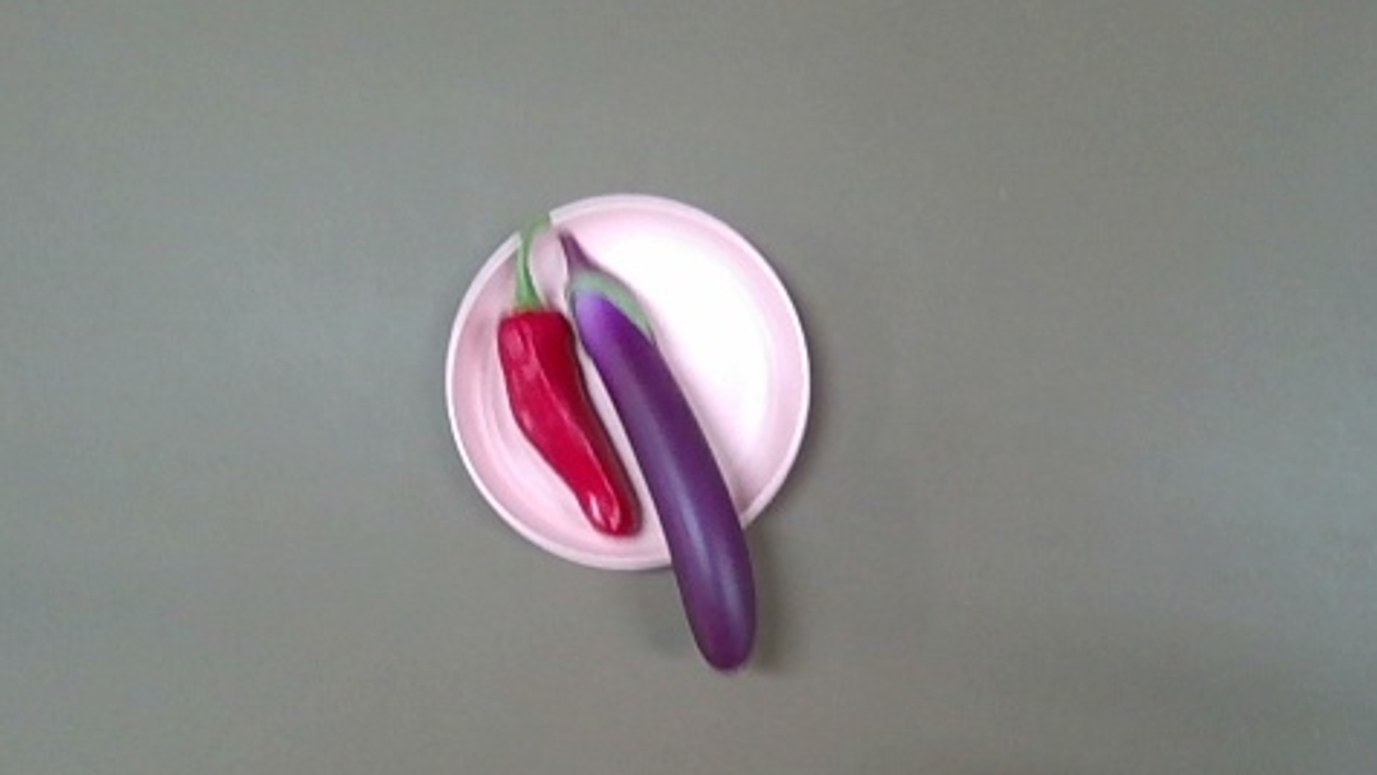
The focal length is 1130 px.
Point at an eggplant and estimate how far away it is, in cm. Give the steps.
Location: (681, 475)
Edge pixels: (598, 268), (747, 657)
Apparent size = sqrt((747 - 598)**2 + (657 - 268)**2) = 417 px
True size ~ 22.4 cm
Depth = focal length * true size / apparent size = 1130 * 22.4 / 417 = 60.7 cm
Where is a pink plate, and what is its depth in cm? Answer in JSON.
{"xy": [721, 310], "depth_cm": 62.0}
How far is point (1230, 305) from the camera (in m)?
0.60
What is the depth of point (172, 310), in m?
0.65
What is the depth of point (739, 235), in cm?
62.5
